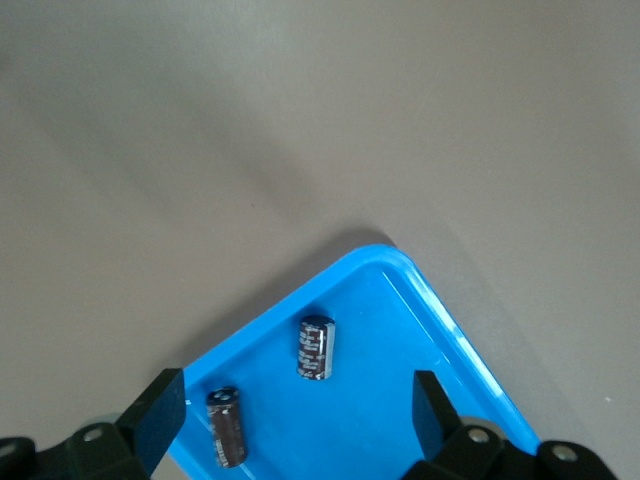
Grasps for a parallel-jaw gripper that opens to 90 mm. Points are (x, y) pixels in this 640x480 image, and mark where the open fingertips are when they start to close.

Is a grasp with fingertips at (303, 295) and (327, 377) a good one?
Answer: No

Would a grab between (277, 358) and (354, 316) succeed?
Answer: Yes

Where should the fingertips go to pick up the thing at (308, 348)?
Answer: [[287, 338], [345, 343]]

